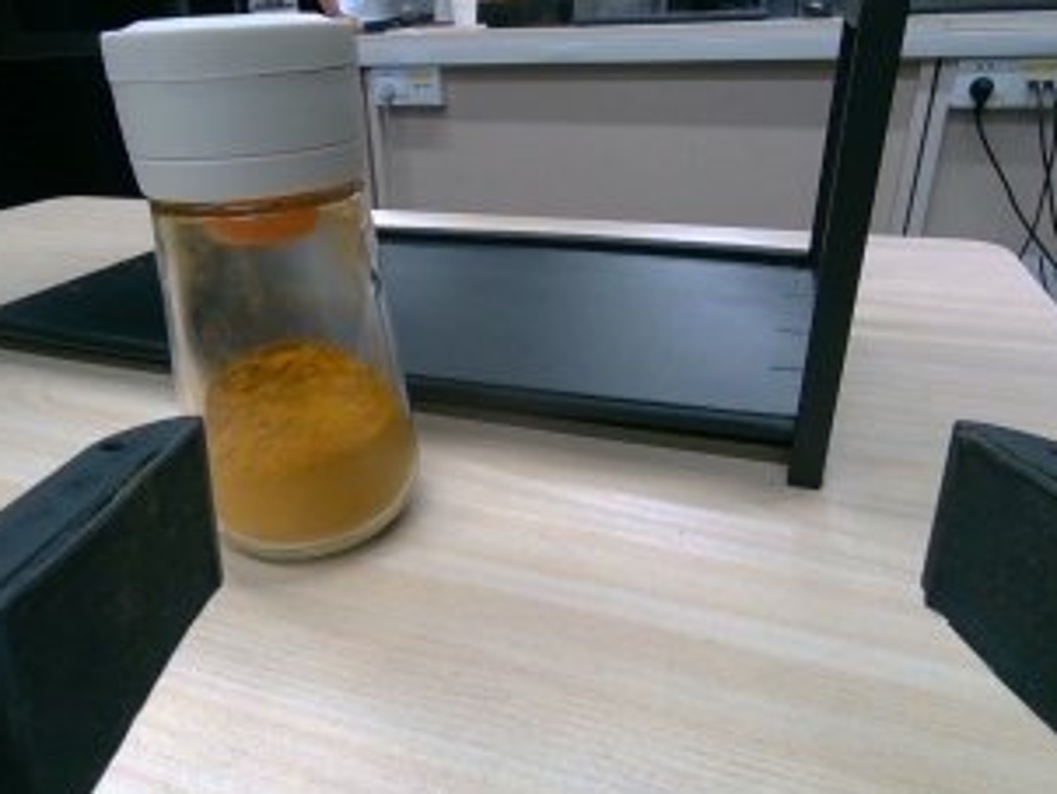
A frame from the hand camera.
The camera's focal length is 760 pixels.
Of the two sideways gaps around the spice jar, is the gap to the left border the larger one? no
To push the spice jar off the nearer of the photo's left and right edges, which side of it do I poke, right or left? right
